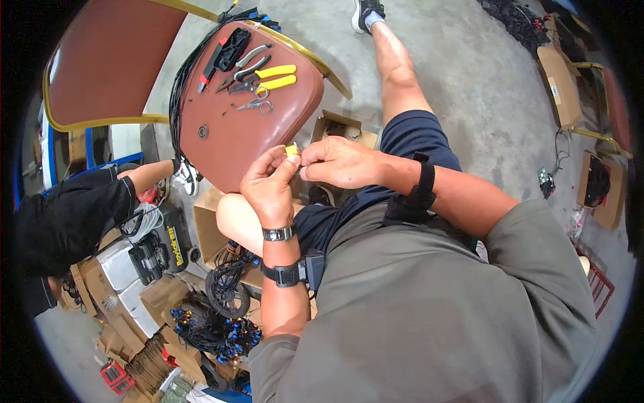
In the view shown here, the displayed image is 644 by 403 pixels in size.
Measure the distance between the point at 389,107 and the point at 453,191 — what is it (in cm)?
32.7

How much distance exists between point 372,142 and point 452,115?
0.40m

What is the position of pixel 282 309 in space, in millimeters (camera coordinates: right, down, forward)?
(-75, 175, 308)

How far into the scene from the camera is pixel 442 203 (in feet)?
0.82

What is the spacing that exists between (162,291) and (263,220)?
5.789ft

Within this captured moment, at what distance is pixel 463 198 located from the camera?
233 mm

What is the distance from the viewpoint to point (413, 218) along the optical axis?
318mm

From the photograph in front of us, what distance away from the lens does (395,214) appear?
0.32 metres

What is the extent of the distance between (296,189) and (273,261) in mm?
674

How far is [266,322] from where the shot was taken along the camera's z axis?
1.044ft

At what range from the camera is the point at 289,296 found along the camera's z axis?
30.8 centimetres

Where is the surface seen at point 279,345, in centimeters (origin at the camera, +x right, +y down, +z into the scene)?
(-7.5, 22.0, 26.2)

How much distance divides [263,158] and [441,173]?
25.6 centimetres

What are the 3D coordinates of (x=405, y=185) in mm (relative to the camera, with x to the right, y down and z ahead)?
(104, -26, 261)

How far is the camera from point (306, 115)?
1.279ft

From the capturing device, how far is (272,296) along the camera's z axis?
1.029 feet

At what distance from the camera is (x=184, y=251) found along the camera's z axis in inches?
46.08
